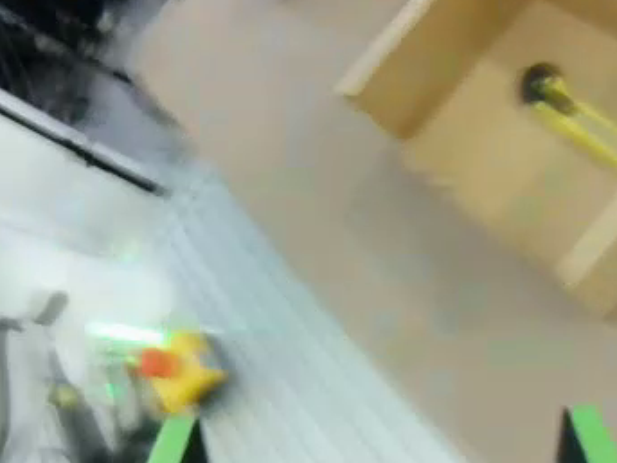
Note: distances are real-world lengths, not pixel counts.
How far are pixel (479,184) and pixel (373,413) from each other? Reply in plain English.
~27.3 cm
How much distance separates the camera from pixel (479,184)? Reply in plain English.
I'd estimate 49.3 cm.
how far pixel (411,105) from pixel (171,206)
Reply in plain English.
Straight line: 50.6 cm.
Am I right that pixel (373,413) is closer to the camera than pixel (411,105), or not? True or false?
false
Need the farther of pixel (184,150) and pixel (517,15) from the camera. Reply in plain English.
The farther one is pixel (184,150).
From the camera, how far is pixel (292,4)? Reply in plain English.
It's roughly 70.5 cm from the lens.
What's the range from the camera to pixel (171,206)? Reply in plain English.
Around 93.8 cm.
